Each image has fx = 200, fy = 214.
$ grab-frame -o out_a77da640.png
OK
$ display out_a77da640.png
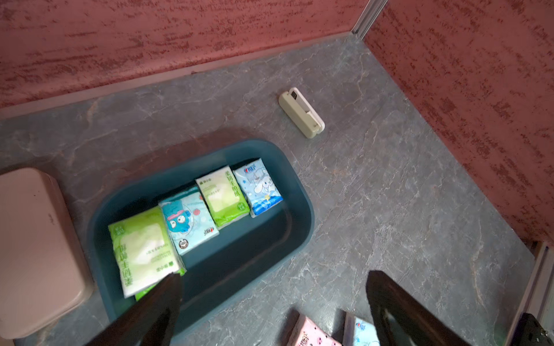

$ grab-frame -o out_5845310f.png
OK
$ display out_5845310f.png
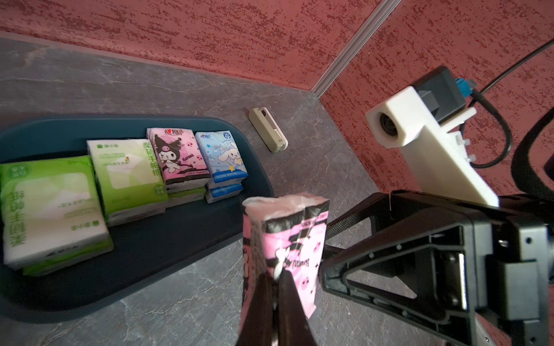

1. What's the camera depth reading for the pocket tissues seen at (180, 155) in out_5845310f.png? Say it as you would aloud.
two hundred thirty-four millimetres
